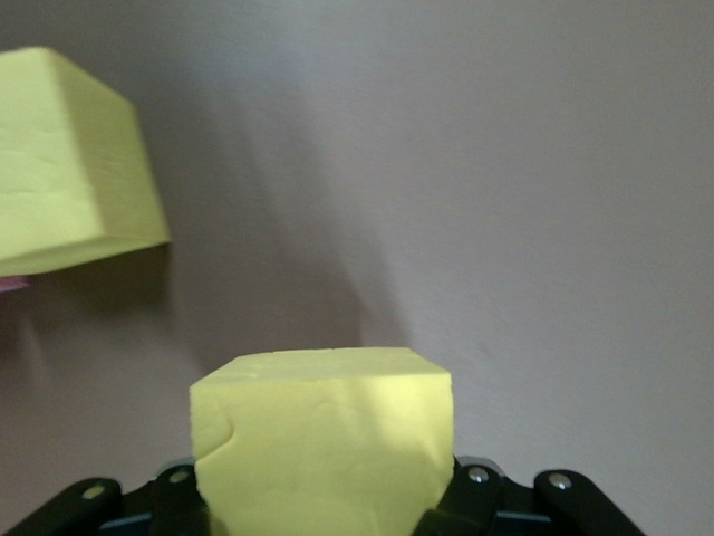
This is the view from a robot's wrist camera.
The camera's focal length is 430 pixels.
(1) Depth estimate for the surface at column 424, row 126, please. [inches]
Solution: approximately 7.8 in
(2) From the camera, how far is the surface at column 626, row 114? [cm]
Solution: approximately 20.6 cm
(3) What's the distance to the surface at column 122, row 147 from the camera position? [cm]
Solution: approximately 16.8 cm
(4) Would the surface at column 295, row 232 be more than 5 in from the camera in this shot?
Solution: yes
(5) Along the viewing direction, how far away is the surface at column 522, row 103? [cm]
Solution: approximately 20.2 cm
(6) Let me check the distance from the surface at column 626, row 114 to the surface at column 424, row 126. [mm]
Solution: approximately 99 mm
